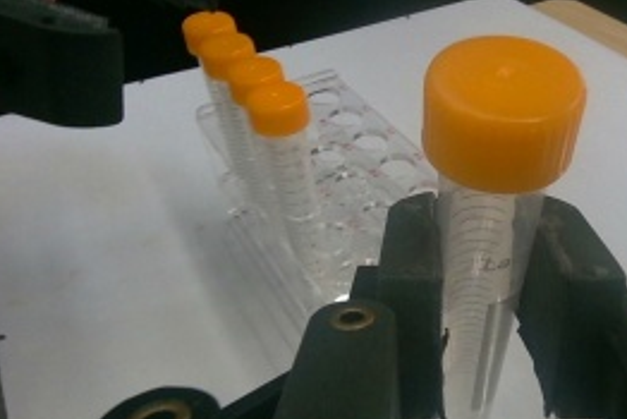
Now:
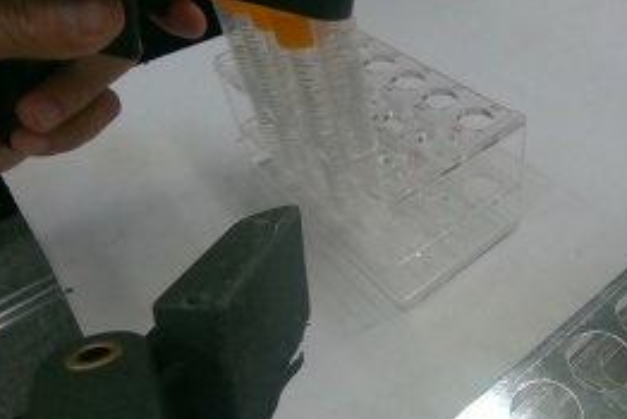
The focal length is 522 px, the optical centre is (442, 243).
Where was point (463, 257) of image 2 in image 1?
hidden
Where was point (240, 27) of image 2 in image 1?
[220, 89]
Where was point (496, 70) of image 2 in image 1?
hidden
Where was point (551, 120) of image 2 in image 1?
hidden
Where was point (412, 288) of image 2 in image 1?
hidden
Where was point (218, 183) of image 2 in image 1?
[189, 231]
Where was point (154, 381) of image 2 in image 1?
on the gripper
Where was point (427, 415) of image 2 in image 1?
out of view
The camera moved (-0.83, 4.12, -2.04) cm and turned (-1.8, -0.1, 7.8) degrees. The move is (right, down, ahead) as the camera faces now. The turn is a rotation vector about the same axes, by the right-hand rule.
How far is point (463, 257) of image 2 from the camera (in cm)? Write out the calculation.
Same point in image 1: hidden, so can't triangulate
Estimated depth ≈ 26.5 cm
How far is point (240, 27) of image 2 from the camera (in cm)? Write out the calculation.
Same point in image 1: (220, 89)
Lens distortion: small
Corrected for the turn = (220, 89) rotated by (1.8, 0.1, -7.8) degrees = (199, 103)
Parallax in y = 103 - 27 = 76 px
Pixels from centre = 103 - 243 = -140 px
Depth = (focal length × move down - pixels from centre × move ahead) / parallax = (522 × 4.12 - (-140) × (-2.04)) / 76 = (2150.64 - 285.6) / 76 = 1865.04 / 76 = 24.5 cm
